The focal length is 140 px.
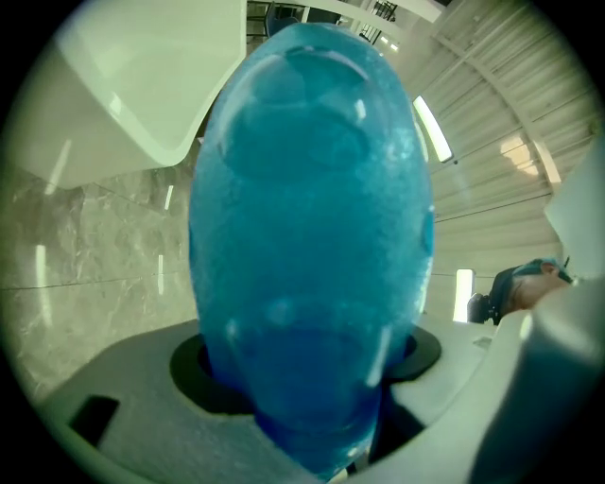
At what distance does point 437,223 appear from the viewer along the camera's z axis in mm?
1600

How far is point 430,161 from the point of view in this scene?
1.610 m

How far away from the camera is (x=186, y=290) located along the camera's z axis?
98.1 cm

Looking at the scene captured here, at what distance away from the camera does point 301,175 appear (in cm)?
8.0

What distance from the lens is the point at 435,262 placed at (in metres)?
1.603

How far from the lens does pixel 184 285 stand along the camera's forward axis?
37.80 inches

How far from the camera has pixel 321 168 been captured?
0.261 ft

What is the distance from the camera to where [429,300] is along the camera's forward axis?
1.595 metres
